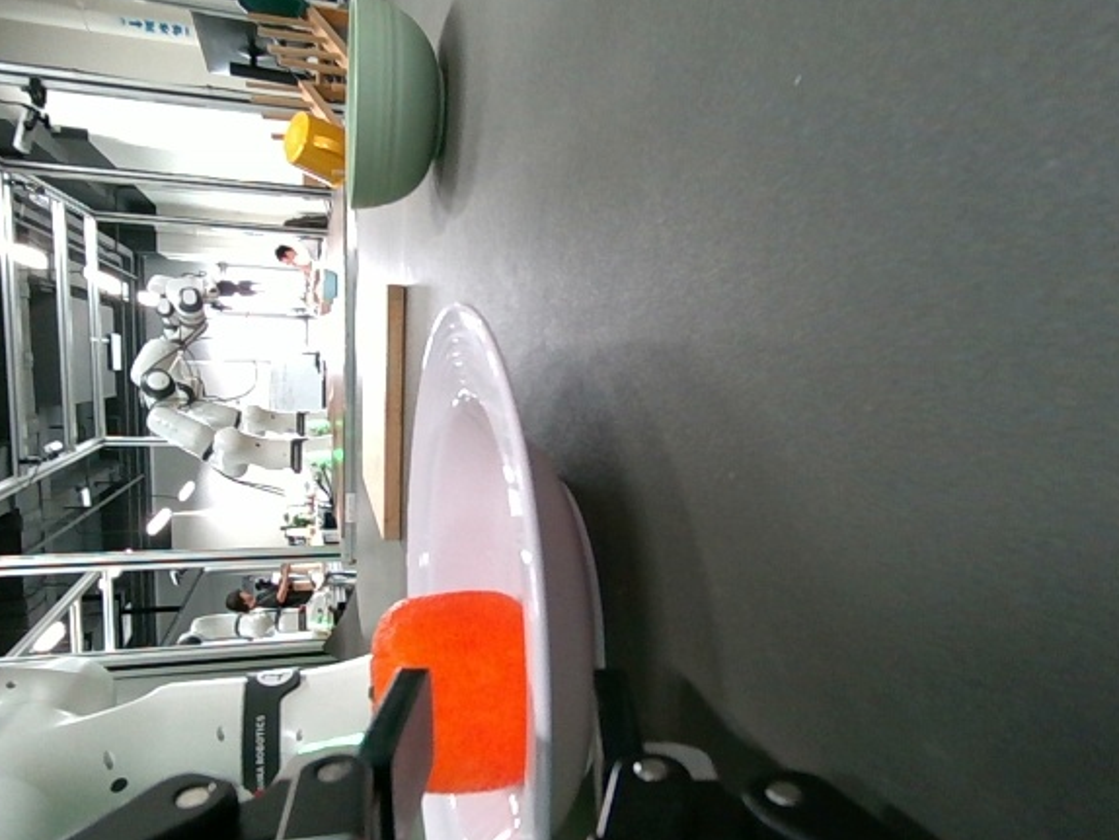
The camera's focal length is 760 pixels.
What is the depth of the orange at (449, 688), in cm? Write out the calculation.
Real span: about 6.2 cm
Edge pixels: (445, 593), (455, 794)
Apparent span = sqrt((455 - 445)^2 + (794 - 593)^2) = 201 px
Depth = focal length * real span / apparent span = 760 * 6.2 / 201 = 23.4 cm
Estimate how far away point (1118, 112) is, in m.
0.077
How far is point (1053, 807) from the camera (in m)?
0.084
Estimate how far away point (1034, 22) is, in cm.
8.6
